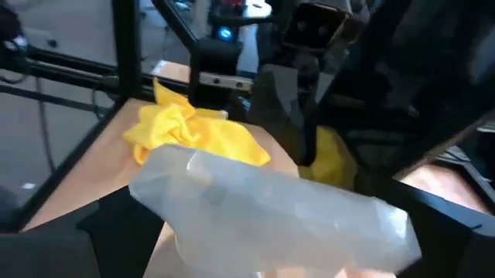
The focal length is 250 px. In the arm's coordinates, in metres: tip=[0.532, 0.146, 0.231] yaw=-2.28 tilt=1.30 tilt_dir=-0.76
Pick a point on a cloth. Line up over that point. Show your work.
Cloth: at (178, 123)
Where the gripper would land: below the picture
Offset right in the picture ≈ -0.088 m
Offset up in the picture ≈ 0.245 m
Picture right, in the arm's axes = (cos(yaw), sin(yaw)) = (cos(-2.28), sin(-2.28)) = (-0.651, -0.759)
Picture up, in the arm's axes = (-sin(yaw), cos(yaw)) = (0.759, -0.651)
Move = offset right × picture right + offset up × picture up = -0.088 × (-0.651, -0.759) + 0.245 × (0.759, -0.651) = (0.243, -0.093) m
Goal = tip + move = (0.532, 0.146) + (0.243, -0.093) = (0.775, 0.053) m
Distance to move = √(0.243² + (-0.093)²) = 0.260 m
Lined up already (within 0.02 m)? 0.260 ≥ 0.02, so no
